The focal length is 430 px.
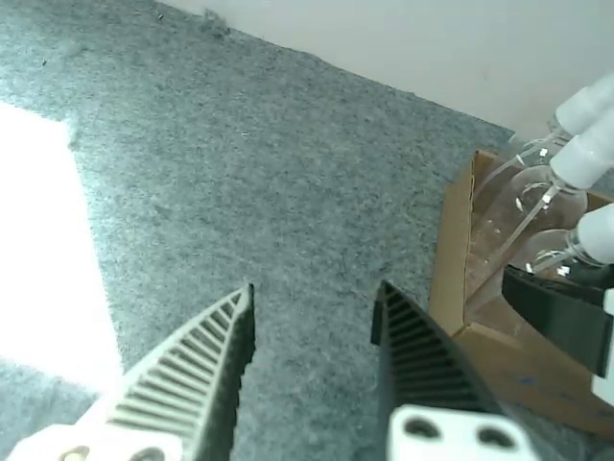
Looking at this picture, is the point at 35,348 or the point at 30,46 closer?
the point at 35,348

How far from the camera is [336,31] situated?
50.3 centimetres

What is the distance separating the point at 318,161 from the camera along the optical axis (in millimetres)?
405

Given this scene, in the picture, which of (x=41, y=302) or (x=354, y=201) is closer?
(x=41, y=302)

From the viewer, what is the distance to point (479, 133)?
0.476 metres

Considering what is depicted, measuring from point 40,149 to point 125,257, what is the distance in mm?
129

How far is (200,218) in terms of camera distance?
0.339 m

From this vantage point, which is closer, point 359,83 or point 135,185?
point 135,185

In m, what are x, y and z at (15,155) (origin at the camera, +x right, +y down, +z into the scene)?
(-0.229, -0.062, 0.342)

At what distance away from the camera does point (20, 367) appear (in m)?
0.248

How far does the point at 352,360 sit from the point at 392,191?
17.0 centimetres

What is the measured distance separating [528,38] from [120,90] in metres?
0.413

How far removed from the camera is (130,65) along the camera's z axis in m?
0.427

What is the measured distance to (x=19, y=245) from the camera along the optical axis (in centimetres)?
29.6

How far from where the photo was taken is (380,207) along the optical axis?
385 millimetres

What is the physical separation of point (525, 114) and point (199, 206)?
1.310ft

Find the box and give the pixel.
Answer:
(460, 289)

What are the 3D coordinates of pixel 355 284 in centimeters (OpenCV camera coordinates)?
(3.8, 3.9, 33.3)
